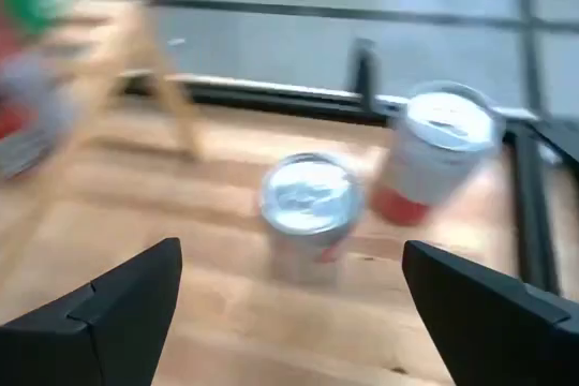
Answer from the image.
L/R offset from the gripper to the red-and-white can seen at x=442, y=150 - Right: 3.9 in.
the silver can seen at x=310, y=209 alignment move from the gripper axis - Right: 0.5 in, down: 1.0 in.
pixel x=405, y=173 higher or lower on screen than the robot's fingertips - Higher.
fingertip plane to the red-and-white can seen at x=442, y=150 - 4.6 in.
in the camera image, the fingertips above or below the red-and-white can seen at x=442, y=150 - Below.
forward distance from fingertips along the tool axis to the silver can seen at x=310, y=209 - 3.6 in.
